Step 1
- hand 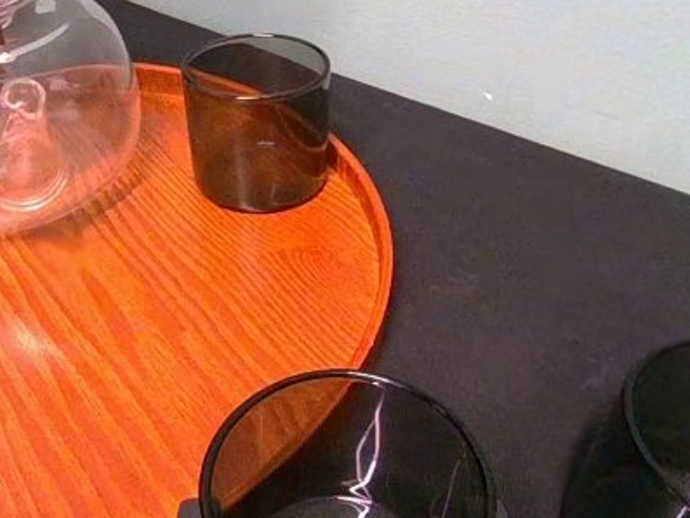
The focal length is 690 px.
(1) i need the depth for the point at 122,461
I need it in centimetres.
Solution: 21.3 cm
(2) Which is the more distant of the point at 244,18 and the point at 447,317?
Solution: the point at 244,18
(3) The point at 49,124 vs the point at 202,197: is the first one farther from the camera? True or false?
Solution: false
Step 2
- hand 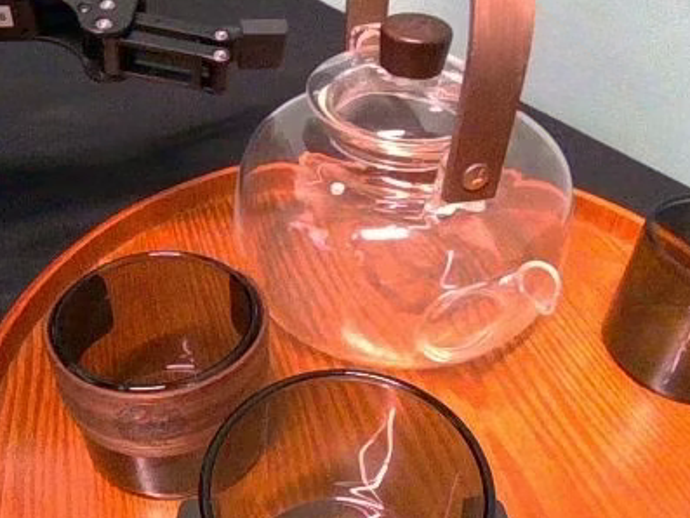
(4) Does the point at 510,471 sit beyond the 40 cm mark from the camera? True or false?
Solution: false
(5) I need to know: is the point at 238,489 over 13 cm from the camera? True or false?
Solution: true
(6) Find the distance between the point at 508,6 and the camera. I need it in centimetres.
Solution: 19.8 cm
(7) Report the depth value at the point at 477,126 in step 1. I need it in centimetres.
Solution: 40.7 cm
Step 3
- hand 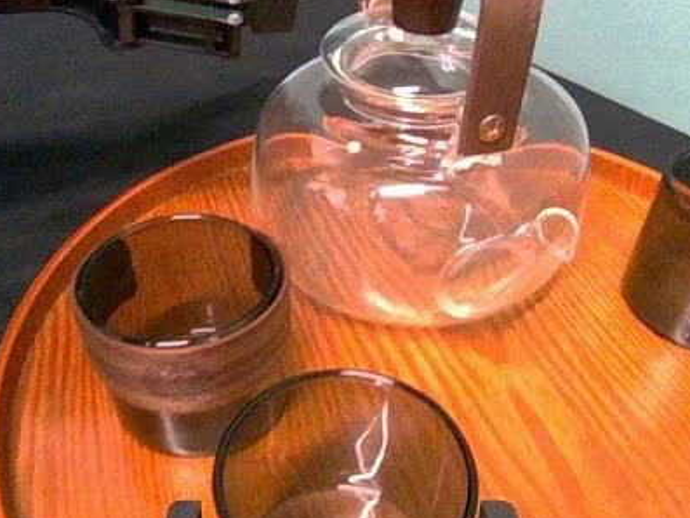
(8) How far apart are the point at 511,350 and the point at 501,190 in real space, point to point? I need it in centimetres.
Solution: 6.9 cm
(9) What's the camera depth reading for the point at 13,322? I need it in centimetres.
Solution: 27.2 cm
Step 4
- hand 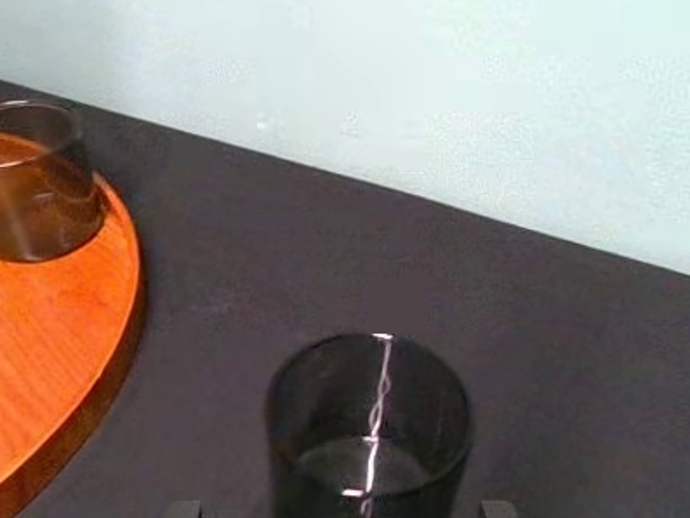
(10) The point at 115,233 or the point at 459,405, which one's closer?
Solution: the point at 459,405
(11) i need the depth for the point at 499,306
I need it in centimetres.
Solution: 33.6 cm
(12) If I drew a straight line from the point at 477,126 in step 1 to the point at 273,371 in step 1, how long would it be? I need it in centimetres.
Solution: 22.4 cm
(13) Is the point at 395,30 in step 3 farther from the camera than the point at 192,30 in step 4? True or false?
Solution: false
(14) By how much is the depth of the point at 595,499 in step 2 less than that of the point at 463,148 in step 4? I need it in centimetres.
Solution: 15.5 cm
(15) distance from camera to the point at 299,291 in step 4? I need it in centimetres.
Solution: 34.0 cm
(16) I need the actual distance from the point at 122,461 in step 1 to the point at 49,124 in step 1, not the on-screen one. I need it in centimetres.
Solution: 14.8 cm
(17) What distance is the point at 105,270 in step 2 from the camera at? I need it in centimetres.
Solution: 23.8 cm
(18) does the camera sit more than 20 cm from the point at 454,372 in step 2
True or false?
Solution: true
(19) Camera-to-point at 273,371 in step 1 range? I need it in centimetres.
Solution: 24.6 cm
